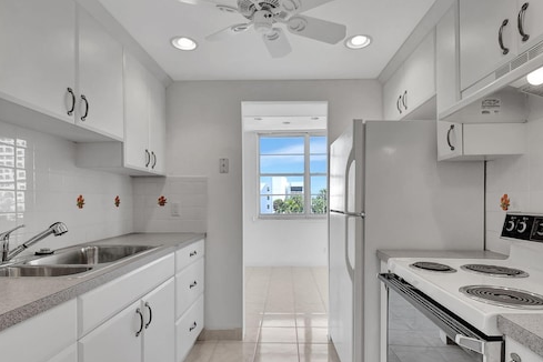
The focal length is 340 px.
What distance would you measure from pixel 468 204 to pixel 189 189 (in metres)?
2.10

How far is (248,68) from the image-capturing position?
8.84 ft

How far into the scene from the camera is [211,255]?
2.87 metres

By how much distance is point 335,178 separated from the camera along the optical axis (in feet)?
7.96

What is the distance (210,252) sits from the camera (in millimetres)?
2872

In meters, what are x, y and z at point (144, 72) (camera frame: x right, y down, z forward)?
(-0.92, -0.78, 2.53)

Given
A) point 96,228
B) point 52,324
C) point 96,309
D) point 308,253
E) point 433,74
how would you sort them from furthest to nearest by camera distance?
point 308,253, point 96,228, point 433,74, point 96,309, point 52,324

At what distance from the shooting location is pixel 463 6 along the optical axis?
167 cm

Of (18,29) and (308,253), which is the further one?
(308,253)

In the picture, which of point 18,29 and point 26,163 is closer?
point 18,29

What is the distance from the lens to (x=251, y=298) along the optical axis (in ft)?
13.2

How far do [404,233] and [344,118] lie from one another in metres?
1.35

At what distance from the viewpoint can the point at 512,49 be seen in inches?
51.5

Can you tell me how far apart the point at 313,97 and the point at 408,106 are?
33.7 inches

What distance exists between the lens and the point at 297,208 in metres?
6.15

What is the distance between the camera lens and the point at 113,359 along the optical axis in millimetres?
1313

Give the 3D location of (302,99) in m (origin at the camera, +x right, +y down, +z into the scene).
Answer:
(0.27, -0.70, 2.93)

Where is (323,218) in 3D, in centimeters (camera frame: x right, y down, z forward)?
(94, 67, 598)

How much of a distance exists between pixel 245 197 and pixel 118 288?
4.77 metres

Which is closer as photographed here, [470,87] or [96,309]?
[96,309]

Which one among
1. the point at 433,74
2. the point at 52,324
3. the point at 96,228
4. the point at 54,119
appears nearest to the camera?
the point at 52,324

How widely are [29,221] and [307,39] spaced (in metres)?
1.89

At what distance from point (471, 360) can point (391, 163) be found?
3.82 ft
